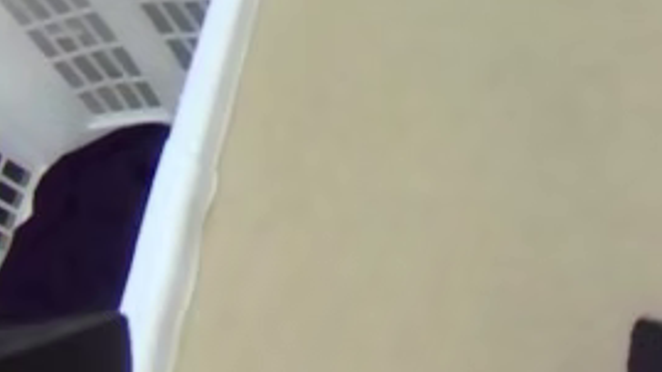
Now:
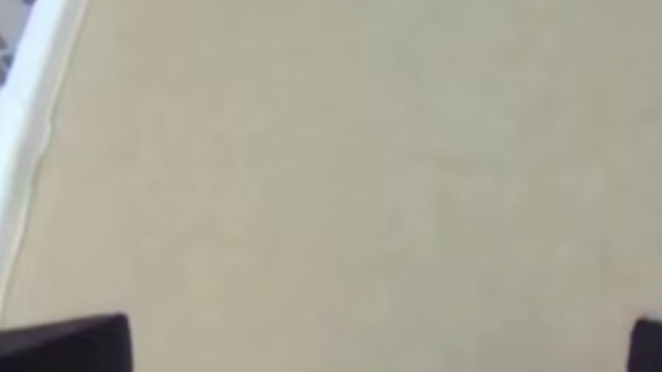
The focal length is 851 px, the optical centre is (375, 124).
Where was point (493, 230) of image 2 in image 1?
[652, 286]
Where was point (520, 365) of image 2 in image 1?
out of view
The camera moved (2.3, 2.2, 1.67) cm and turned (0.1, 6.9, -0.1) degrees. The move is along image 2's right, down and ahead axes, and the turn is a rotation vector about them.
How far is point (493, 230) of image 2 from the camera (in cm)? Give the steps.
Match in image 1: (652, 286)
Lens distortion: too large to triangulate
Estimated depth ~ 26.5 cm
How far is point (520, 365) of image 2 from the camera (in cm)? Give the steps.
Match in image 1: out of view, so can't triangulate
Estimated depth ~ 24.0 cm
